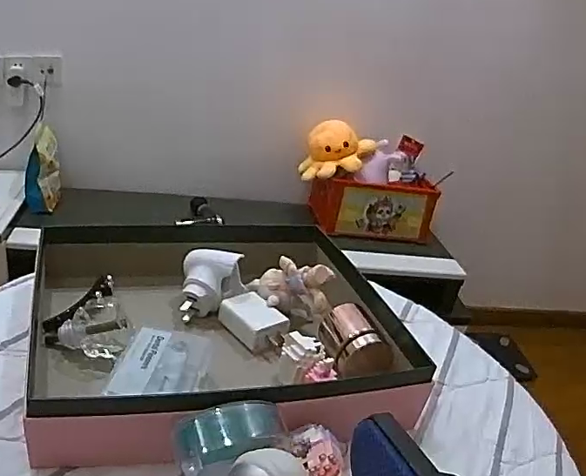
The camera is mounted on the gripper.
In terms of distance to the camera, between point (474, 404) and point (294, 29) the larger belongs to point (294, 29).
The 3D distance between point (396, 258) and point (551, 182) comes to 2.7 ft.
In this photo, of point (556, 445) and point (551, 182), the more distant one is point (551, 182).
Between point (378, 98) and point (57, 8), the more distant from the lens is point (378, 98).
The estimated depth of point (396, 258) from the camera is 4.6 ft.
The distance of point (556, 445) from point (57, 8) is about 4.7 ft.
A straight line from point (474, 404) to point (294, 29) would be 4.0 ft long.
